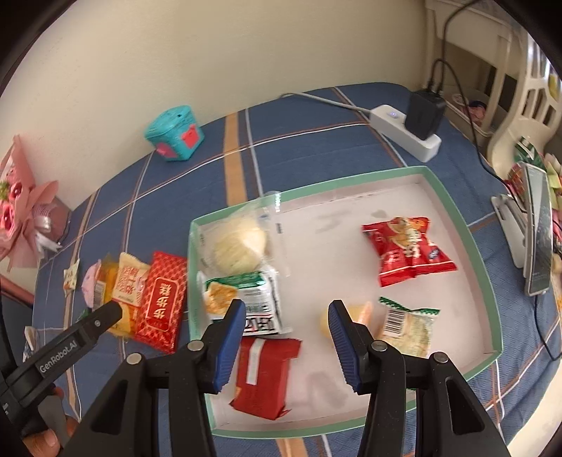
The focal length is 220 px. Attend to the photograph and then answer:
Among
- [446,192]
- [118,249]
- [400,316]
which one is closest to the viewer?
[400,316]

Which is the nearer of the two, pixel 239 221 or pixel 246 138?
pixel 239 221

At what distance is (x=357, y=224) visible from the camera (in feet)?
0.736

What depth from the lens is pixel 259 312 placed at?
171mm

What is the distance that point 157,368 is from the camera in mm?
64

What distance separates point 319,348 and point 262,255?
0.327 feet

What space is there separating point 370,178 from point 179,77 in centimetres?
40.0

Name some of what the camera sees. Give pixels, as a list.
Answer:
- tray [456, 207]

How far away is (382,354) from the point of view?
69mm

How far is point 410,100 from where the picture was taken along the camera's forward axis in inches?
7.71

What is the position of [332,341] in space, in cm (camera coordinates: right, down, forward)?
(4.3, 8.5, 18.0)

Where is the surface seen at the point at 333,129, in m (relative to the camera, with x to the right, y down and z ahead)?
(0.077, -0.186, 0.299)

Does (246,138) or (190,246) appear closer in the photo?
(190,246)

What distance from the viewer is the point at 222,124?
371 mm

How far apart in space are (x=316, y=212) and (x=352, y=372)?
0.628 feet

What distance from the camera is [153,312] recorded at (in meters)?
0.206

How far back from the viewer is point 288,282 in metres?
0.213

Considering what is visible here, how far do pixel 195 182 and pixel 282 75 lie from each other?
28.7 cm
